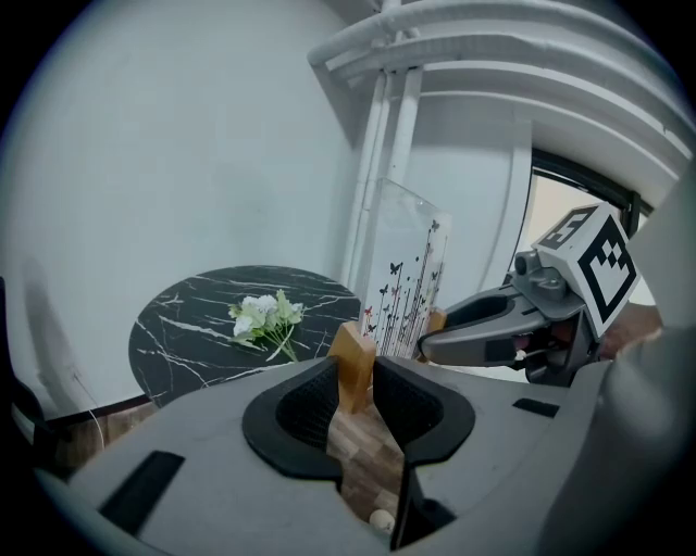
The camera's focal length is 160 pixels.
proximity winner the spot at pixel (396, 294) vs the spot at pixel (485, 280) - the spot at pixel (396, 294)
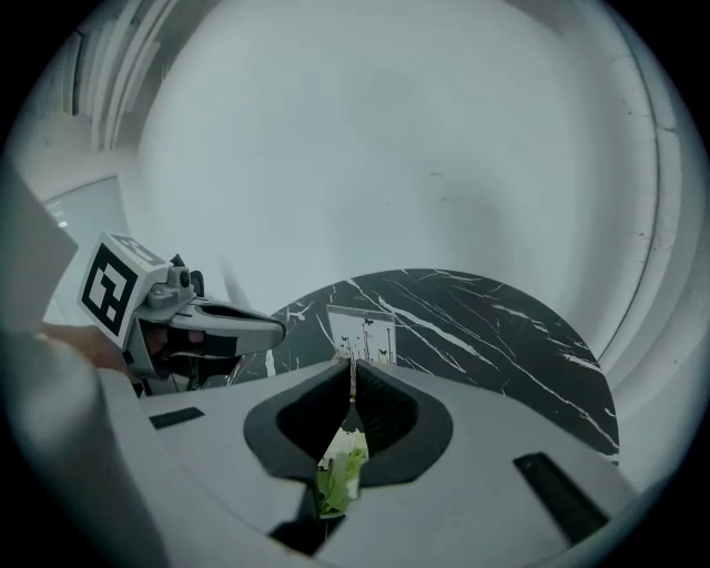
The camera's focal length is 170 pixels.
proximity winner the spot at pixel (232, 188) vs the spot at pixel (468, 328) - the spot at pixel (468, 328)
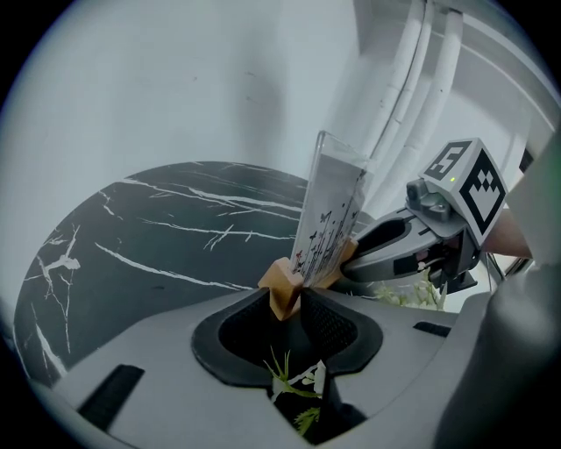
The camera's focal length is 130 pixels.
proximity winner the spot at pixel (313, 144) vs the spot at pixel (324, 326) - the spot at pixel (324, 326)
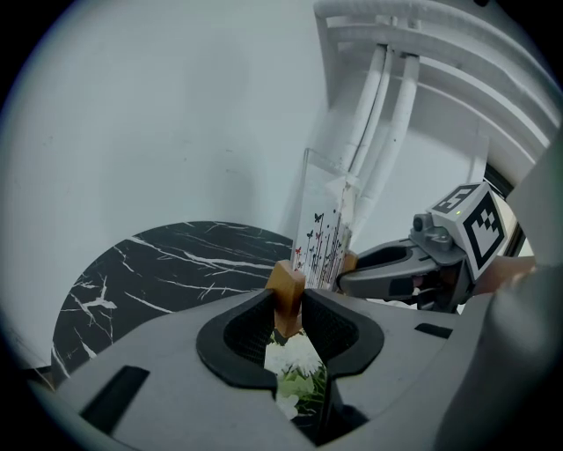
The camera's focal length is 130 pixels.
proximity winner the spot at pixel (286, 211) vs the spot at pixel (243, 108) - the spot at pixel (243, 108)
